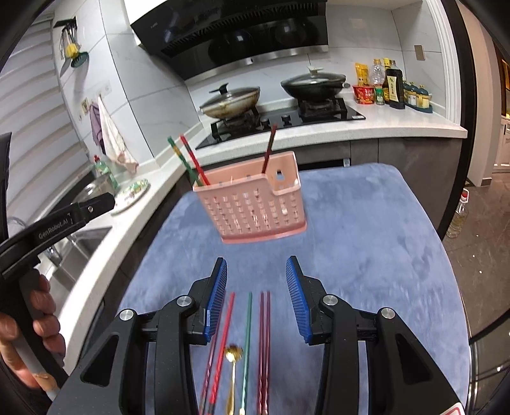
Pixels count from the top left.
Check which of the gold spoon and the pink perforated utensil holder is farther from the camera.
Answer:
The pink perforated utensil holder.
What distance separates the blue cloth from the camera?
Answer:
About 342 mm.
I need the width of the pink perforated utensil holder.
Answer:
About 179 mm.
